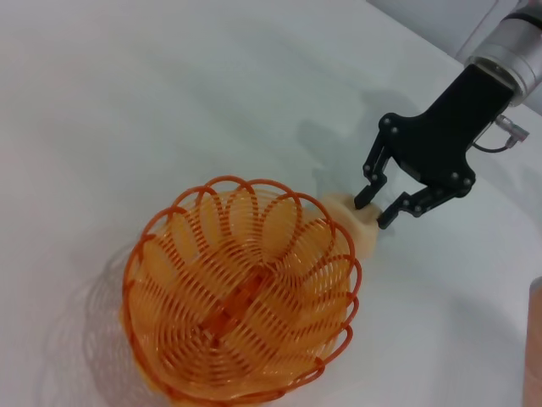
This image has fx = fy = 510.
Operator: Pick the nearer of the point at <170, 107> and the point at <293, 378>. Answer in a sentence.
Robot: It's the point at <293, 378>.
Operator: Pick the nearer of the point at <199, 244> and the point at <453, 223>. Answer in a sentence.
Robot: It's the point at <199, 244>.
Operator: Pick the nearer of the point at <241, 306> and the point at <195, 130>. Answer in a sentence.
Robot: It's the point at <241, 306>.
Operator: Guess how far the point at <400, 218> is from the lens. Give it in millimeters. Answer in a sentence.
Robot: The depth is 493 millimetres.
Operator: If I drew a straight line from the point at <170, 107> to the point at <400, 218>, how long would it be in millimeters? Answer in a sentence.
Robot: I'd say 238 millimetres.
